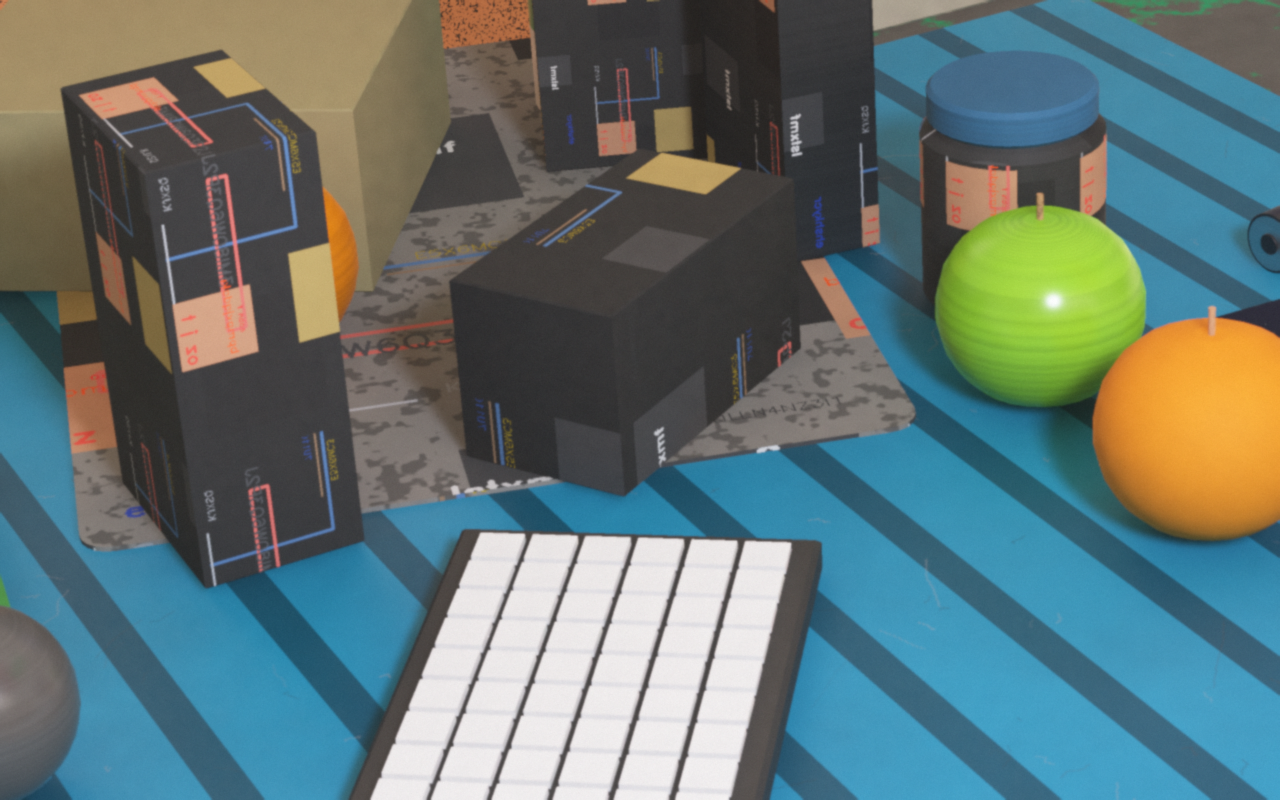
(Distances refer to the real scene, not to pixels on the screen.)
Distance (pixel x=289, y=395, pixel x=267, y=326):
3 centimetres.
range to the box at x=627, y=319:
116 centimetres.
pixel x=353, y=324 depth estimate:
133 centimetres.
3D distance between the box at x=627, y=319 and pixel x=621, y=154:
30 centimetres.
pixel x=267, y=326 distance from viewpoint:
112 centimetres.
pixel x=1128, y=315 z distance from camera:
120 centimetres.
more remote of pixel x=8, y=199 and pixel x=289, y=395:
Pixel x=8, y=199.
